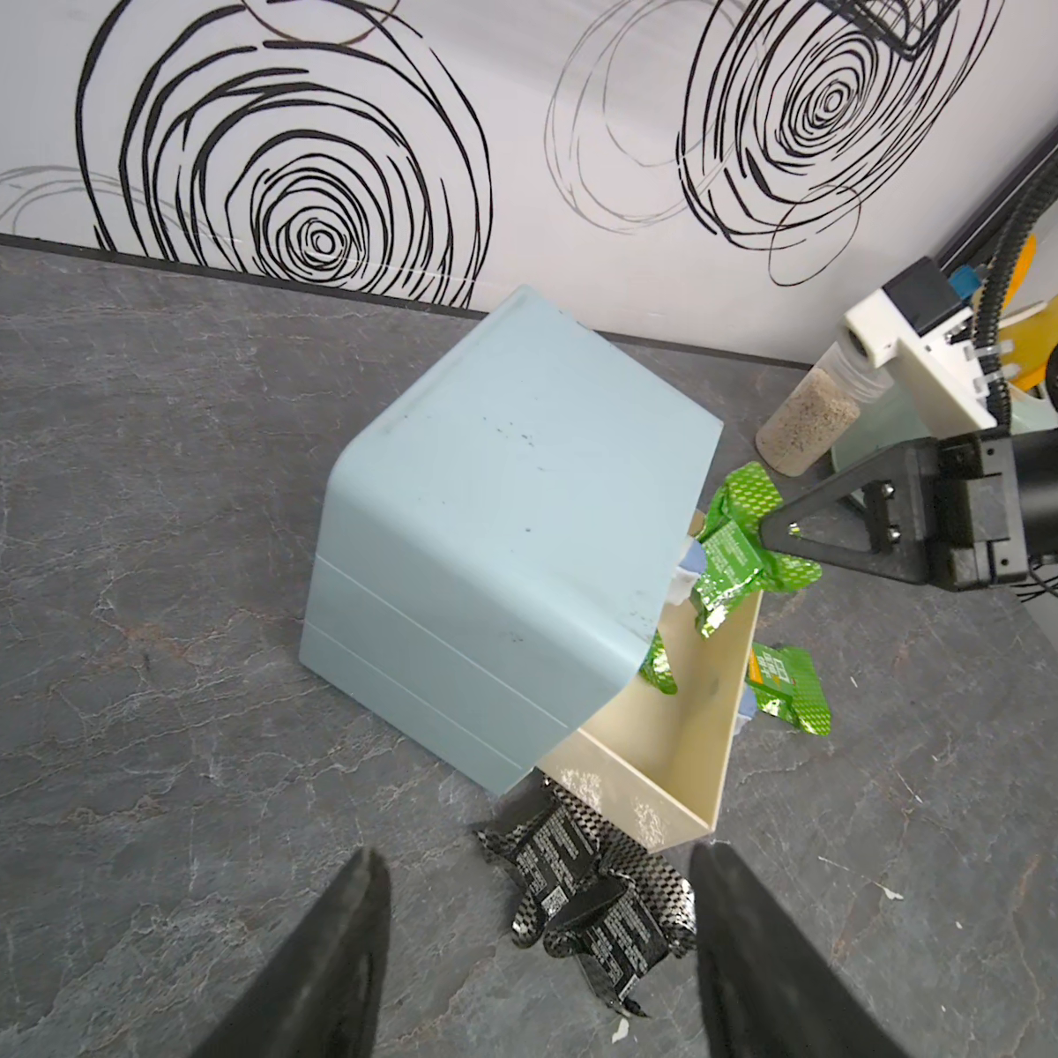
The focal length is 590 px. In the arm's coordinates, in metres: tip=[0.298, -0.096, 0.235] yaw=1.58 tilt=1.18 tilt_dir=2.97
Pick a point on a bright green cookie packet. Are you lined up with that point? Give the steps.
Bright green cookie packet: at (784, 681)
Going straight down, the gripper lands at: (338, 980)
Gap right in the image: about 0.285 m
Gap up in the image: about 0.174 m
Image right, in the arm's axes = (cos(yaw), sin(yaw)) = (cos(1.58), sin(1.58)) = (-0.009, 1.000)
Image up, in the arm's axes = (-sin(yaw), cos(yaw)) = (-1.000, -0.009)
Move = gap right * image right + gap up * image up = 0.285 * (-0.009, 1.000) + 0.174 * (-1.000, -0.009) = (-0.177, 0.283) m
New position = tip + move = (0.298, -0.096) + (-0.177, 0.283) = (0.121, 0.187) m
Length of the move = sqrt((-0.177)^2 + 0.283^2) = 0.334 m
Lined up (within 0.02 m)? 0.334 >= 0.02, so no
